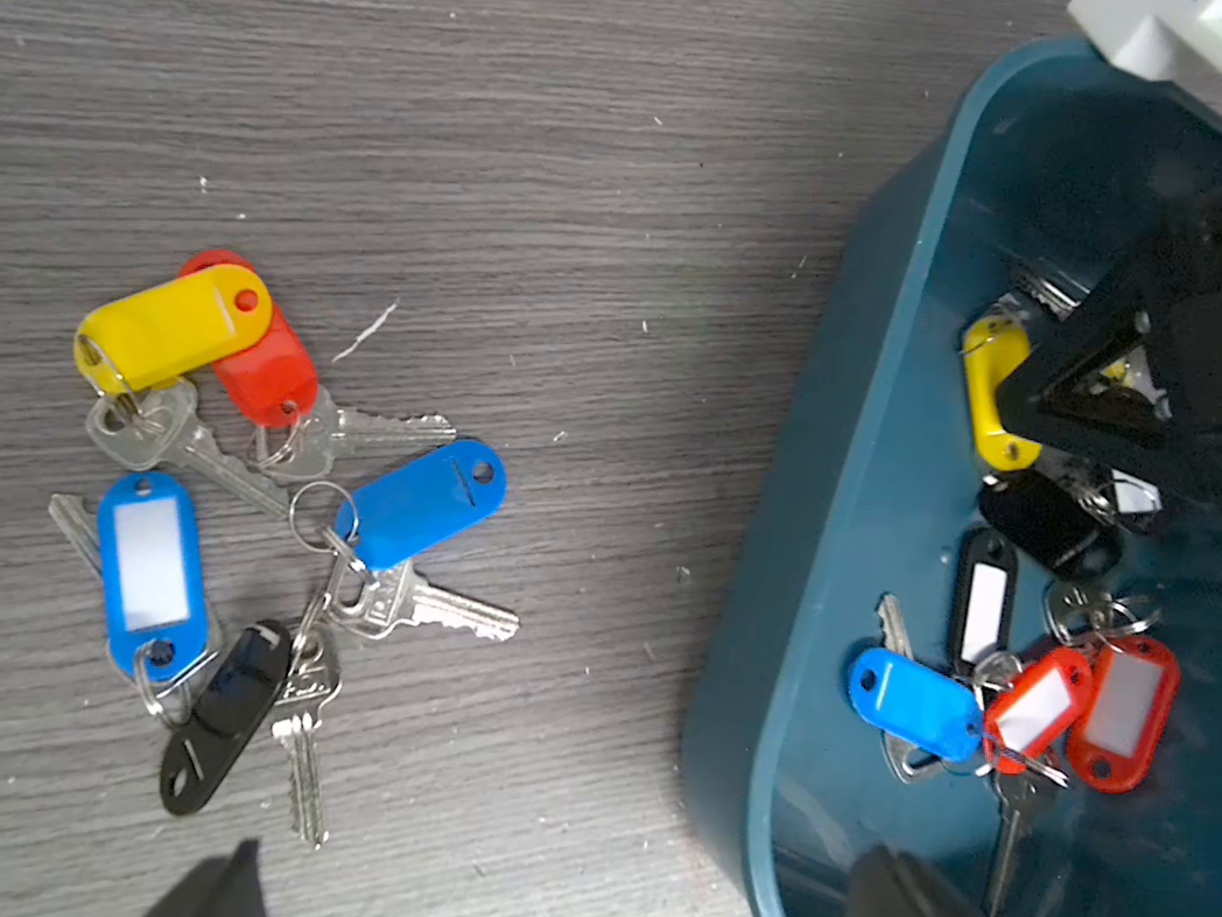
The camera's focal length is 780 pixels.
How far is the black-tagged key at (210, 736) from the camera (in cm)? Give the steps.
Actual span ≈ 4.9 cm
Opposite edges: (164, 806), (285, 627)
Span in pixels = √((285 - 164)² + (806 - 627)²) = 216 px
Depth = focal length · actual span / span in pixels = 780 · 4.9 / 216 = 17.7 cm
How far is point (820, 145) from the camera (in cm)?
26.5
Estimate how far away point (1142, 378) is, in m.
0.217
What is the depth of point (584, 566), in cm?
22.8
